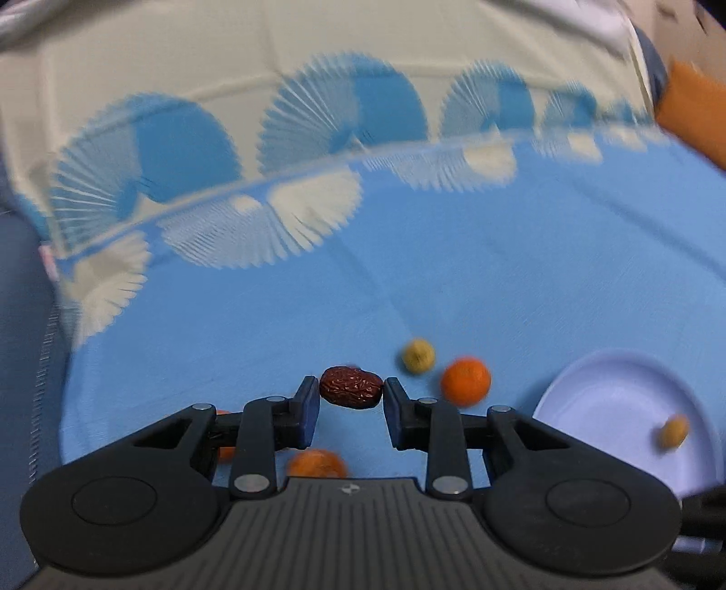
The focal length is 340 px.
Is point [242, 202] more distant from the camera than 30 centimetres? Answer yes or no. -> yes
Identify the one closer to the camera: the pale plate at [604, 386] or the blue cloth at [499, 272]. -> the pale plate
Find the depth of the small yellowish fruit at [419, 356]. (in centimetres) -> 24.9 centimetres
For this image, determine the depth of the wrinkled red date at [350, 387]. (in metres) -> 0.142 metres
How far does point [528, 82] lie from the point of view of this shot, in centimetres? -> 50.9 centimetres
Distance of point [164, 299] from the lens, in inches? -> 13.0 inches
